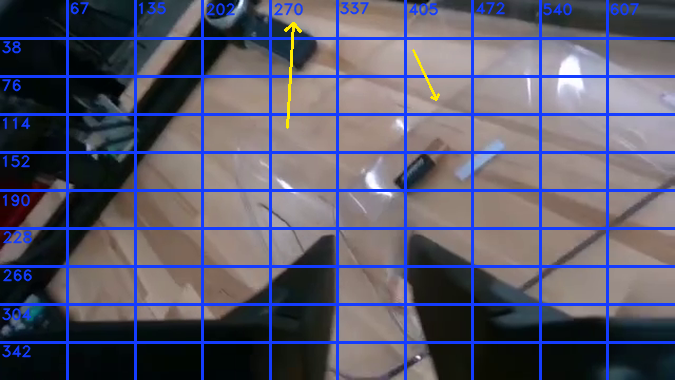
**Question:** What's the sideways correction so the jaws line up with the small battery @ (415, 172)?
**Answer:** Right: 1.7 inches.

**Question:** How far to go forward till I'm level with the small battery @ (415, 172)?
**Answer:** 6.3 inches.

